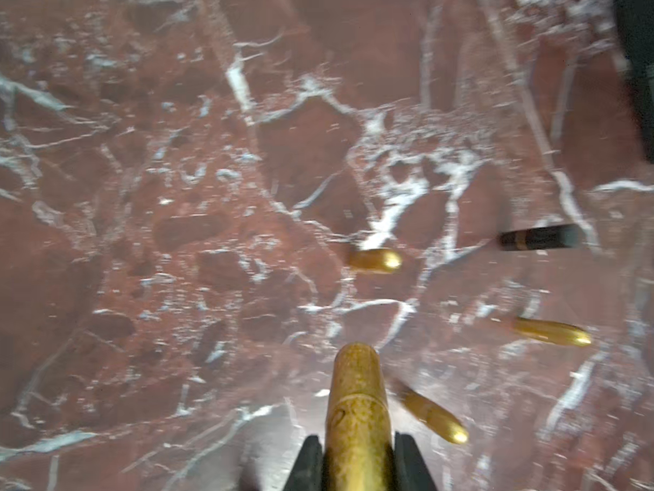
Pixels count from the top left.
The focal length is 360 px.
Operator: please estimate depth for the gold lipstick seen at <357, 413>
Robot: Approx. 9.8 centimetres
Operator: Is point <436, 416> or is point <557, 64> the farther one from the camera?
Robot: Point <557, 64>
Operator: How far is the gold lipstick seen at <357, 413> from point <490, 155>?
Robot: Approx. 34.8 centimetres
Operator: How far is point <164, 166> from me, looking through this camera?
Robot: Approx. 28.0 centimetres
Operator: Please tell me the depth of point <41, 481> as seen from the camera.
Robot: Approx. 25.0 centimetres
Operator: Which is the far one, point <490, 155> or point <173, 208>?
Robot: Point <490, 155>
Operator: Depth reading at point <305, 230>?
Robot: Approx. 30.9 centimetres
